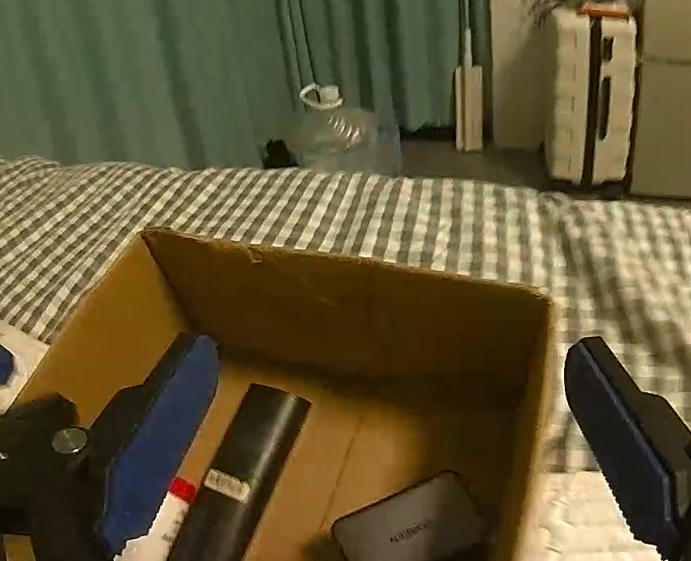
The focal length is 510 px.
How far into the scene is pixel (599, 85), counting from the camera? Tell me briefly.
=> Pixel (599, 85) appears at a camera distance of 1.36 m.
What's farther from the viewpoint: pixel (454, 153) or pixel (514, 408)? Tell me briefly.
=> Between pixel (454, 153) and pixel (514, 408), the object deeper in the scene is pixel (454, 153).
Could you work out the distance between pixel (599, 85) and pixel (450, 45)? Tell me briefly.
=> The actual distance between pixel (599, 85) and pixel (450, 45) is close to 0.75 m.
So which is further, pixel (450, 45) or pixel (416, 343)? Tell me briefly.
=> Depth comparison of pixel (450, 45) and pixel (416, 343): the farther is pixel (450, 45).
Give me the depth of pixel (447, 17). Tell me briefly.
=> The depth of pixel (447, 17) is 1.83 m.
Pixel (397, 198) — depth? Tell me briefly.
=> Pixel (397, 198) appears at a camera distance of 0.43 m.
